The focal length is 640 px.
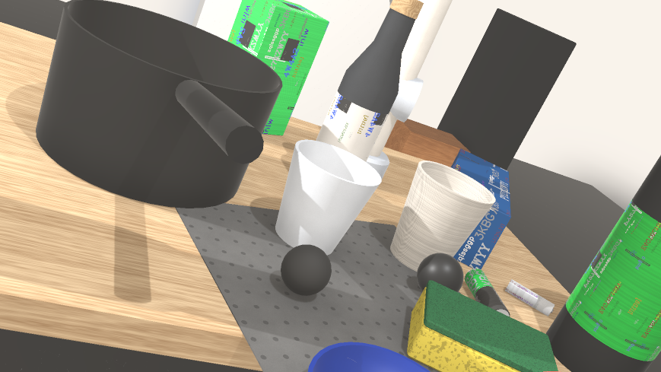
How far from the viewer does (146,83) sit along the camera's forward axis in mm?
494

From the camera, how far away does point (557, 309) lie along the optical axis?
699mm

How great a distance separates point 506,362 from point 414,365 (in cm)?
8.0

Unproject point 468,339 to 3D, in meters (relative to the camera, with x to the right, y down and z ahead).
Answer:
(0.102, 0.114, 0.475)

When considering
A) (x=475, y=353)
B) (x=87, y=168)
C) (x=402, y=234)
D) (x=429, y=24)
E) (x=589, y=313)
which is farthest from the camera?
(x=429, y=24)

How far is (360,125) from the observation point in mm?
663

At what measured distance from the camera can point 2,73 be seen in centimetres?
66.1

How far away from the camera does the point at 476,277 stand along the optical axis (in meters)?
0.64

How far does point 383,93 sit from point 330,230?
0.553 ft

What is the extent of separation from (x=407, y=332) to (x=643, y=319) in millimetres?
205

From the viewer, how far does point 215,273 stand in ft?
1.59

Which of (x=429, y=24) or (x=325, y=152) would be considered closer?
(x=325, y=152)

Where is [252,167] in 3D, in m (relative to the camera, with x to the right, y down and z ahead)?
(-0.086, -0.020, 0.708)

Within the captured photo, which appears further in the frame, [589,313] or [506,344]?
[589,313]

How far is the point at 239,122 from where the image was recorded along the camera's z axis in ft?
1.18

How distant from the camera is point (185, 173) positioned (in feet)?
1.76

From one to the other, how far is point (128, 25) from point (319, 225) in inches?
11.38
